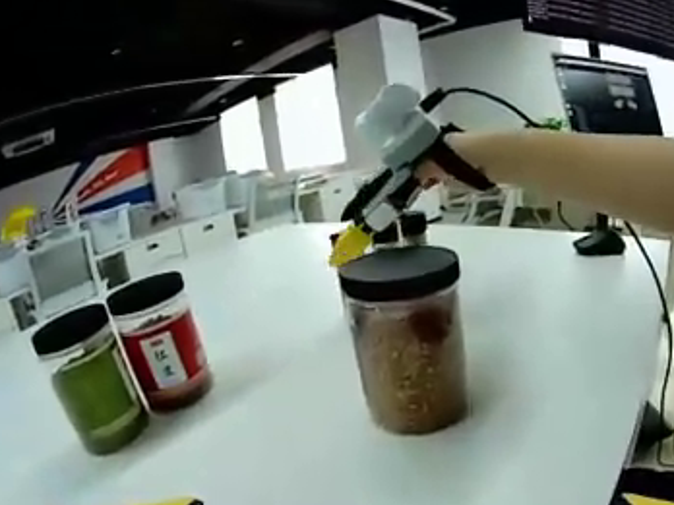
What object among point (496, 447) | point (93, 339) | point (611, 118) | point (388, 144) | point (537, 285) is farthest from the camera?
point (611, 118)

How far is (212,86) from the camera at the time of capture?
5.96 metres

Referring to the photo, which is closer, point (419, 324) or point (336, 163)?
point (419, 324)

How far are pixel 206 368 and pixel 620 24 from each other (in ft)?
3.62

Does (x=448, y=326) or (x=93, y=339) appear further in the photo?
(x=93, y=339)

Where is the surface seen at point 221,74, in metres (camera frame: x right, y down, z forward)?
(-1.736, -2.590, 5.409)

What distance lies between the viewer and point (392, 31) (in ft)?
13.71

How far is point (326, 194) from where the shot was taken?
3.29 metres

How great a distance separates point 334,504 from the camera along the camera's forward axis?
22.4 cm

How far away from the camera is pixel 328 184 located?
332.8 centimetres

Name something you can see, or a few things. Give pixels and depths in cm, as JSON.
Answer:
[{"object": "red-labelled jar", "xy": [163, 341], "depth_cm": 35.7}, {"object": "green jar", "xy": [93, 382], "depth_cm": 30.2}]

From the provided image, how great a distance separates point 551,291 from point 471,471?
33.2 cm

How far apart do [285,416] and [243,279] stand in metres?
0.51

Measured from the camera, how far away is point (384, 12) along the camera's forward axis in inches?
166.05

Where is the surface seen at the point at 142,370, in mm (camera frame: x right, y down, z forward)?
(-195, 106, 358)

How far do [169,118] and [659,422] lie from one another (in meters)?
7.24

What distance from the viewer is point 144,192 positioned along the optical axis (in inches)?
276.55

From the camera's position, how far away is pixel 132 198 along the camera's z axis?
7.00m
